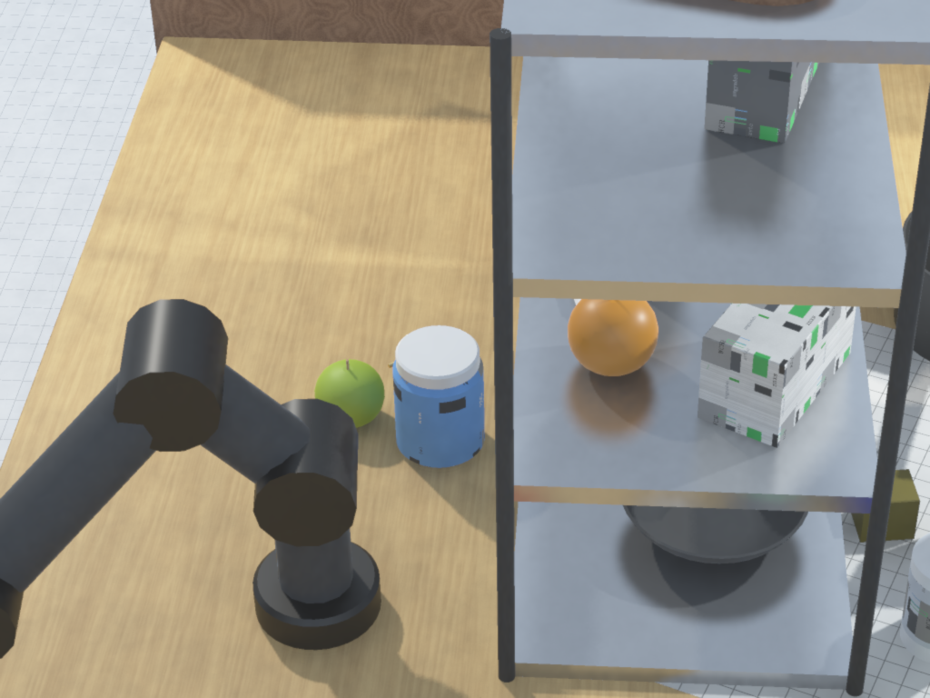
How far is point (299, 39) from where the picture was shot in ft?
8.057

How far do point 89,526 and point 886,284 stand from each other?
29.71 inches

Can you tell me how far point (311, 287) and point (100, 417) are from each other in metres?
0.542

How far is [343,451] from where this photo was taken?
165.3cm

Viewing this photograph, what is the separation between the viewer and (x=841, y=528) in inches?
70.94

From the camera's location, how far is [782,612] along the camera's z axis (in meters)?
1.729

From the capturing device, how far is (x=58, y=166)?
338.4 centimetres

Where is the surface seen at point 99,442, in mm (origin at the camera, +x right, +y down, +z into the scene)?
(-269, 68, 1579)

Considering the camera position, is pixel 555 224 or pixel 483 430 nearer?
pixel 555 224

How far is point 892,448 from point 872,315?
21.65 inches

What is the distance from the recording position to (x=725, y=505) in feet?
5.150

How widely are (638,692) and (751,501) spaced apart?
0.213 meters

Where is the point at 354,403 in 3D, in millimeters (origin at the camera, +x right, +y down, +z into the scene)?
(-98, 48, 1899)

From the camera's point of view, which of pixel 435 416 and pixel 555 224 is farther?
pixel 435 416

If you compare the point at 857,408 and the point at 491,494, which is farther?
the point at 491,494

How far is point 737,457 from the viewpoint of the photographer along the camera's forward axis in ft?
5.217

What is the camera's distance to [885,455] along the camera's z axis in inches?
59.85
